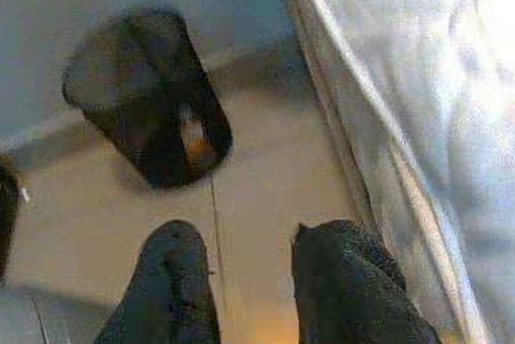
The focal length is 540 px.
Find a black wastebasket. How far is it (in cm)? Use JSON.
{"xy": [135, 79], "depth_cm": 95.7}
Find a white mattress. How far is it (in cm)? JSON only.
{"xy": [475, 14], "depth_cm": 20.3}
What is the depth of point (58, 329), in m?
0.29
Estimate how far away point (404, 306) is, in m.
0.07
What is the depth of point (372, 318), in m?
0.07
